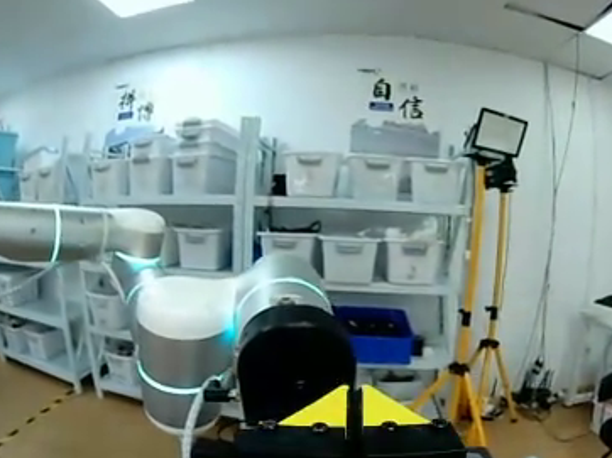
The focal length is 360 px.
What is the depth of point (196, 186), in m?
1.798
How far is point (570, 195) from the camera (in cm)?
231.3
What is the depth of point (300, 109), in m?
2.247
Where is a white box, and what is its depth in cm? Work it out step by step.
Location: (347, 254)
Edges: (324, 259), (375, 260)
Apparent size = √((375 − 324)² + (260 − 259)²) = 51 px
Real size ≈ 24.7 cm
Depth = focal length × real size / apparent size = 360 × 24.7 / 51 = 174.4 cm
